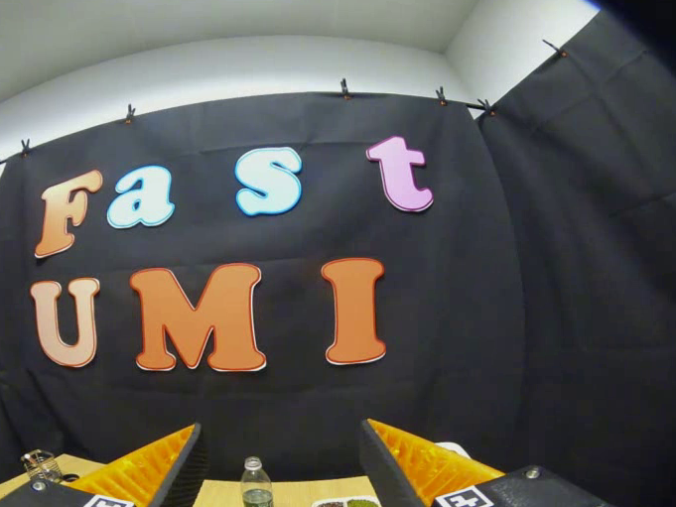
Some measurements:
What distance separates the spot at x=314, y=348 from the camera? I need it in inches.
29.4 inches.
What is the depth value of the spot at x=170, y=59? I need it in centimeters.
111.3 centimeters.
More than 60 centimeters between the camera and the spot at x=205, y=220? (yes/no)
Yes.
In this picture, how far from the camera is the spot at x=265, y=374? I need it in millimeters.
714 millimeters.
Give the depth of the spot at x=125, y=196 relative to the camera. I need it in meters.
0.769 meters.
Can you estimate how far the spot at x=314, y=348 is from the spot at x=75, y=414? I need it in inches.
30.7 inches.
